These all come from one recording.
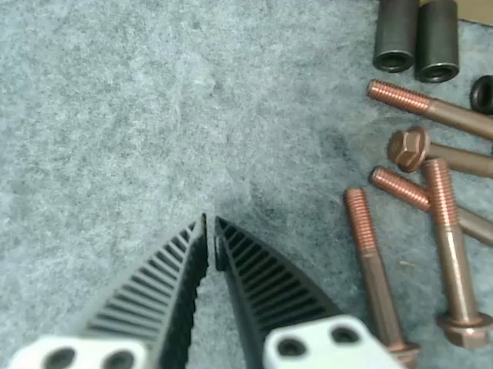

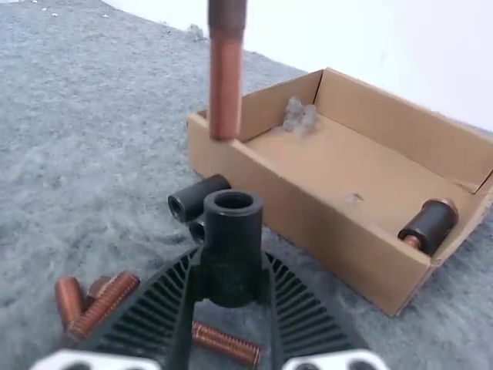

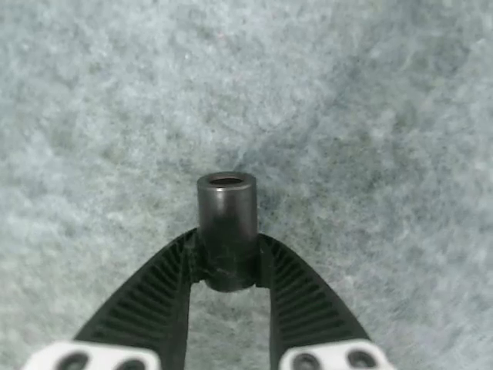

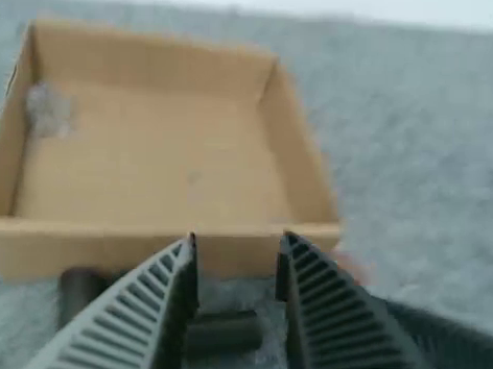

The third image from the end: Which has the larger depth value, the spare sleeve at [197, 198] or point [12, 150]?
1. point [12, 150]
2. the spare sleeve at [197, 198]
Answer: 1
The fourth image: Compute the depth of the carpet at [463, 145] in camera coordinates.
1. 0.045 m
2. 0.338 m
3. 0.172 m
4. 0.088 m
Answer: 2
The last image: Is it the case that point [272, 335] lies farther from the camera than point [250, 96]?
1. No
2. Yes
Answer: 1
